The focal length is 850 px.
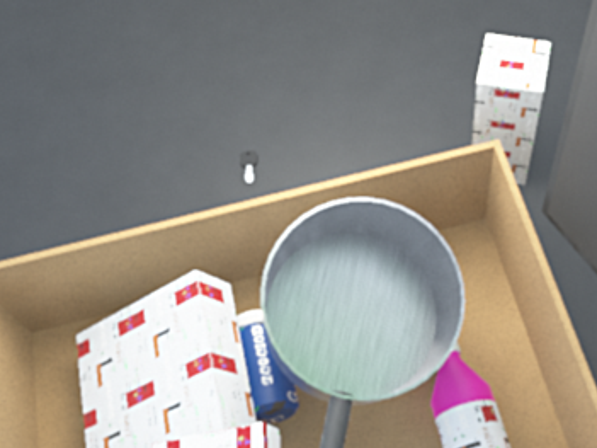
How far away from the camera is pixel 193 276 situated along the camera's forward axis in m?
0.945

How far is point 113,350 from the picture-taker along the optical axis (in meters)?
0.979

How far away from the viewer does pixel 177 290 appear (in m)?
0.951

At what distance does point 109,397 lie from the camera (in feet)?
3.143

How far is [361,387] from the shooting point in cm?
91.4

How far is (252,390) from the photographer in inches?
37.39

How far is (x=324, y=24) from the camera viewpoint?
4.175ft

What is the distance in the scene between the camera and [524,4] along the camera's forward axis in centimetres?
124.4

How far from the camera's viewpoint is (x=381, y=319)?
93.5 cm
